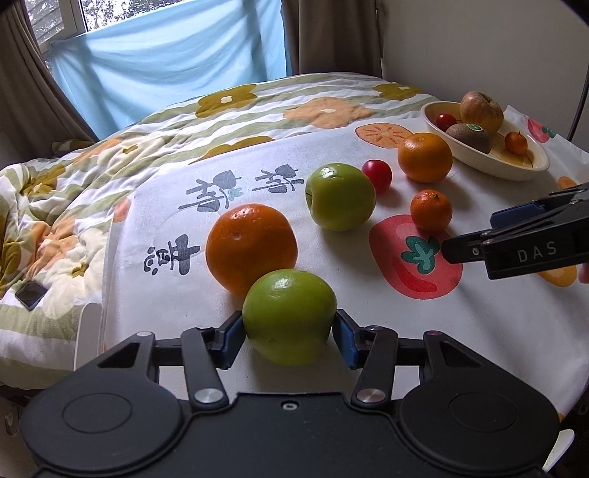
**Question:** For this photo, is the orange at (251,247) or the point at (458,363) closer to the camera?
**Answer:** point at (458,363)

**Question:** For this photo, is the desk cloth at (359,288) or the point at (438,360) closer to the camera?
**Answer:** point at (438,360)

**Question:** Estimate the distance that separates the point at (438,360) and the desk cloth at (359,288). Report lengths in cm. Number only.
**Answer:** 10.9

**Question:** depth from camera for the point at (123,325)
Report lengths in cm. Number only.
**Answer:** 18.1

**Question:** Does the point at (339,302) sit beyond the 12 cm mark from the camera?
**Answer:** Yes.

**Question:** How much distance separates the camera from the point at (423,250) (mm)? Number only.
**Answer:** 200

